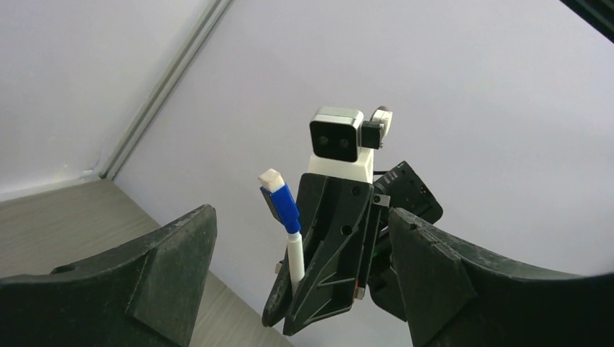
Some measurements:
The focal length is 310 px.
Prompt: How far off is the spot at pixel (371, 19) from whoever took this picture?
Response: Roughly 65.2 centimeters.

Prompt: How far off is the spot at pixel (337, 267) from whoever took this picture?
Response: Roughly 24.3 centimeters.

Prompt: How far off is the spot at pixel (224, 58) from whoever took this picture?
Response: Roughly 71.7 centimeters.

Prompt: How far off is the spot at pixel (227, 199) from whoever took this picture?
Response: Roughly 77.3 centimeters.

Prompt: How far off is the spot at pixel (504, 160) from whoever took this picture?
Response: Roughly 64.9 centimeters.

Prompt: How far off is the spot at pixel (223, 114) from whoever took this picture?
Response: Roughly 74.0 centimeters.

